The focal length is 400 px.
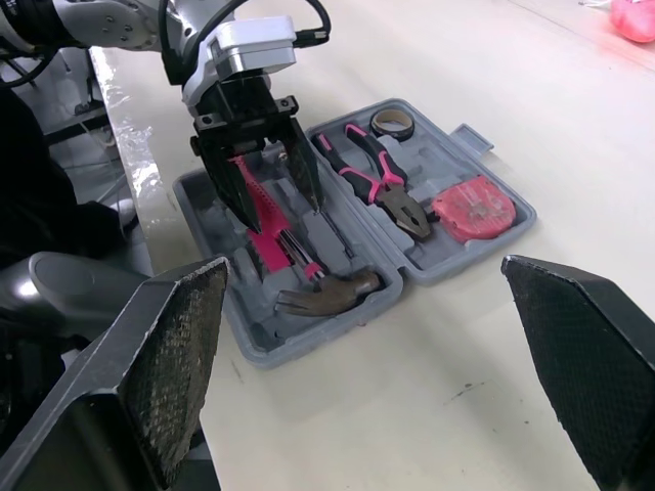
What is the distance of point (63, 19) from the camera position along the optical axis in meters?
0.302

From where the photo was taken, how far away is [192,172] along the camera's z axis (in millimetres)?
355

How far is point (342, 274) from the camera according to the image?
28.9 cm

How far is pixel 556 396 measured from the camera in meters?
0.080

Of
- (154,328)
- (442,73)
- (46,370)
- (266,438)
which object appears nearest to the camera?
(154,328)

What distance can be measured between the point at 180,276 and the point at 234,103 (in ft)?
0.740

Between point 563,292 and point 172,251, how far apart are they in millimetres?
304

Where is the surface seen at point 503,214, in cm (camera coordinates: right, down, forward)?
(13.4, -2.3, 29.9)

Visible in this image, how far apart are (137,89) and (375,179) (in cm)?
34.2

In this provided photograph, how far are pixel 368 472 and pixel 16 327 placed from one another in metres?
0.327

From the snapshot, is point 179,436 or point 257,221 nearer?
point 179,436

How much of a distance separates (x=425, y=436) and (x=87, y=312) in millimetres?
351

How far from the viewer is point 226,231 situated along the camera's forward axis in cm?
32.2

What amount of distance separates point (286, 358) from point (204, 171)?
0.193 meters

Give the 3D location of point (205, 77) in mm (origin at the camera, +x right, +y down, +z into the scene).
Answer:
(-80, -110, 260)

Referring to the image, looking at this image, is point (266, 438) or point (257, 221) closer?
point (266, 438)

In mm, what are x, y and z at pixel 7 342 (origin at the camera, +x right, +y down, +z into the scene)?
(-265, 82, 327)

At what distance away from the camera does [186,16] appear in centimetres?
27.0

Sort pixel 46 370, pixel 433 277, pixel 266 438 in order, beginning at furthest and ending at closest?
pixel 46 370 → pixel 433 277 → pixel 266 438

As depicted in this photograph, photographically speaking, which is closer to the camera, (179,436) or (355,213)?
(179,436)

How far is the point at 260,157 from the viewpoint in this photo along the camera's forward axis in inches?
14.42

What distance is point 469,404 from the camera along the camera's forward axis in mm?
239

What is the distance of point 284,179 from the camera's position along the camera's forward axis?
0.353 m
